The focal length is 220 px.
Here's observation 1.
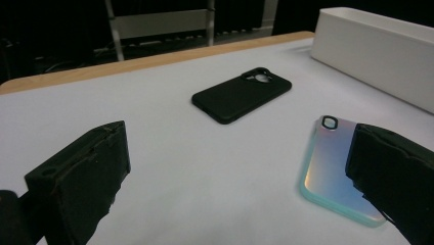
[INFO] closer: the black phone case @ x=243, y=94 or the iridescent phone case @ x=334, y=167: The iridescent phone case
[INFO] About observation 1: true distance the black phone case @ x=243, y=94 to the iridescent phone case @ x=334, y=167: 6.3 inches
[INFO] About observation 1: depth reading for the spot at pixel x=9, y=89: 14.3 inches
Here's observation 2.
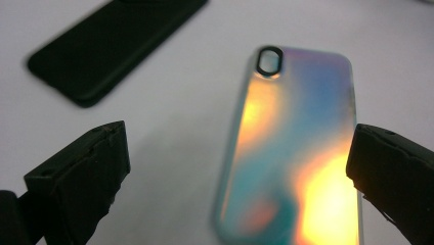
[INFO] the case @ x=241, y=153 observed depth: 5.7 inches
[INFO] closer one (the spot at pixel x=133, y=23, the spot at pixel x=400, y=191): The spot at pixel x=400, y=191
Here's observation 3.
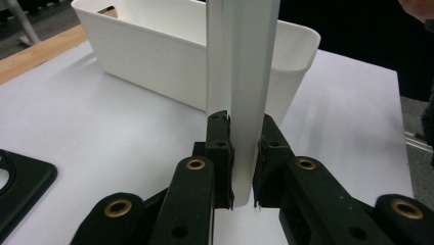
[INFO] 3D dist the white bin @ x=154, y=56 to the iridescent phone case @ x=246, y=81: 8.2 inches
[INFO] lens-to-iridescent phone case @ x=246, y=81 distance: 2.6 inches
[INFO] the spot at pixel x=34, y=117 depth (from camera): 10.2 inches
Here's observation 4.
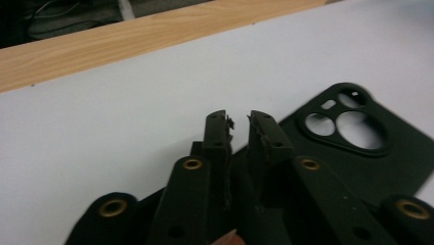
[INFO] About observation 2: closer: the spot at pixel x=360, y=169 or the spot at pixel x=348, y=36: The spot at pixel x=360, y=169
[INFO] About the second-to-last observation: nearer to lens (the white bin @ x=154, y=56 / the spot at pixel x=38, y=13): The white bin @ x=154, y=56
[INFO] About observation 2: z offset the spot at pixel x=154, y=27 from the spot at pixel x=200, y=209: 2.5 inches
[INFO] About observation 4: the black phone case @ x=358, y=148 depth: 5.1 inches
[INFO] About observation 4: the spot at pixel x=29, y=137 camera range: 5.6 inches
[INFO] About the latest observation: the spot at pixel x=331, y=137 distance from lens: 5.2 inches
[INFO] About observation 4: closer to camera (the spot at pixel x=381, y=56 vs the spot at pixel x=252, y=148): The spot at pixel x=252, y=148
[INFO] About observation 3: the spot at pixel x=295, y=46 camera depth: 10.3 inches
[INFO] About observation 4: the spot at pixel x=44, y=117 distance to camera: 5.9 inches
